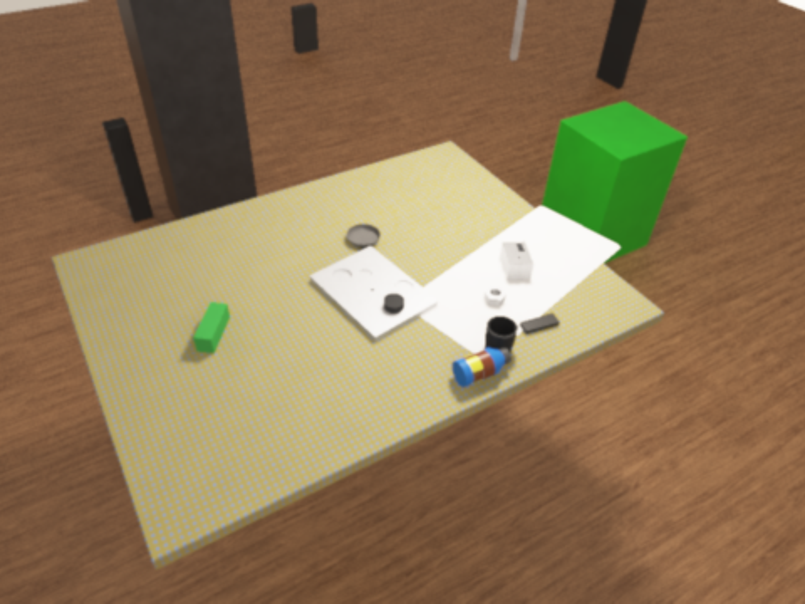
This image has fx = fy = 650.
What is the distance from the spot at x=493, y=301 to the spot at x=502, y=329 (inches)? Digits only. 3.5
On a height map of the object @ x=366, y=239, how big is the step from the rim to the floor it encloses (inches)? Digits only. 0.5
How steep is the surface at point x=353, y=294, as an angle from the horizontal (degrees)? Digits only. 0
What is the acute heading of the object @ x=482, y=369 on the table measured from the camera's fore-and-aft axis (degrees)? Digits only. 60
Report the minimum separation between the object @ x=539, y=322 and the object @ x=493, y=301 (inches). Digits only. 2.4
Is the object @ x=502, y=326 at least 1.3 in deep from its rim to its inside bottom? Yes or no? yes
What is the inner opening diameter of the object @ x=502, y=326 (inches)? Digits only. 2.0
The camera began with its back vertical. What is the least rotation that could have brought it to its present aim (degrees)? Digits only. 44
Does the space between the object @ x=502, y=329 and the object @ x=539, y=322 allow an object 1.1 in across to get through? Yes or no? yes
